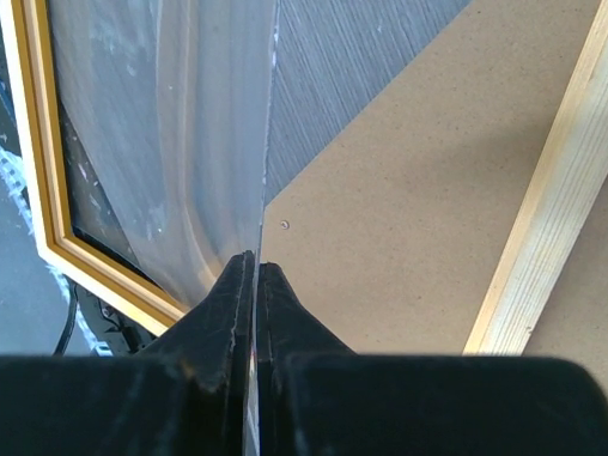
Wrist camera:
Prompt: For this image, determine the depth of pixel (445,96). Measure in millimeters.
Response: Looks like 203 mm.

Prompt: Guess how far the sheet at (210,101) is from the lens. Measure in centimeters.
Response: I'd say 27.0 cm.

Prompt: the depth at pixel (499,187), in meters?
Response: Looks like 0.206 m.

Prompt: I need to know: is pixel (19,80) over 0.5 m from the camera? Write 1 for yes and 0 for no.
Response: 0

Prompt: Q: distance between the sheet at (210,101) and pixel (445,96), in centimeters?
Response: The distance is about 12.5 cm.

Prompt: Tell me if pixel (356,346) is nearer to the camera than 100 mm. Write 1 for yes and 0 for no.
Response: 0

